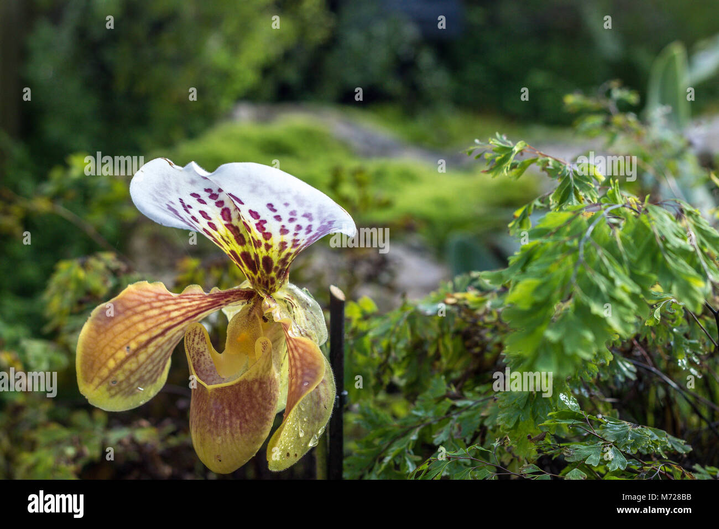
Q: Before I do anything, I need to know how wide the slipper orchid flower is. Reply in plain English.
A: About 0.096 m across.
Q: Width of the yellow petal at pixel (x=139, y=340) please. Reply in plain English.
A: 0.030 m wide.
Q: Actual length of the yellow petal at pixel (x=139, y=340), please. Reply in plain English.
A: That's around 0.061 m.
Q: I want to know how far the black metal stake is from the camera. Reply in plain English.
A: Around 0.316 m.
